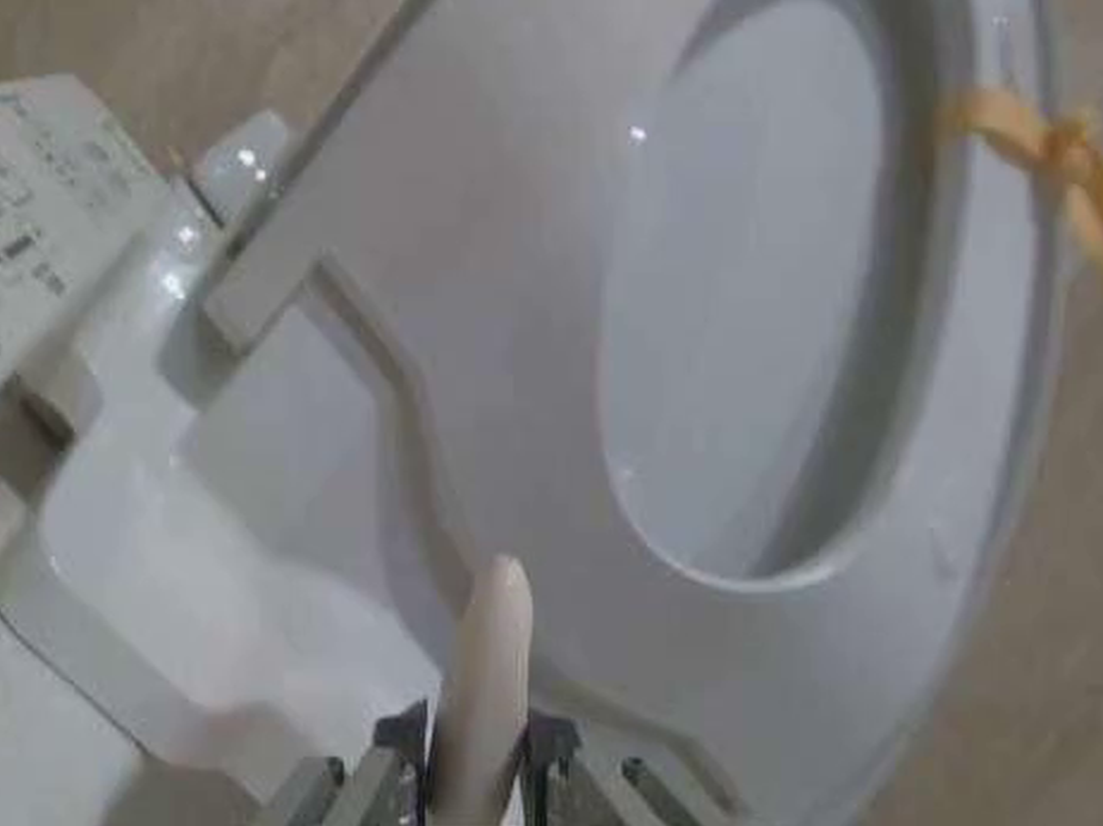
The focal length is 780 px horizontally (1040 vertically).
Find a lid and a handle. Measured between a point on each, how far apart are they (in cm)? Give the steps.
Lid: at (758, 275), depth ≈ 40.6 cm
Handle: at (493, 669), depth ≈ 17.6 cm
Gap across the image ≈ 19.5 cm
Depth gap = 40.6 − 17.6 = 23.0 cm
Straight-line distance = √(gap across the image² + depth gap²) = √(19.5² + 23.0²) = 30.2 cm
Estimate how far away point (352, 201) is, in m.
0.298
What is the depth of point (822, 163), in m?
0.406
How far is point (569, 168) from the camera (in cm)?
29.7
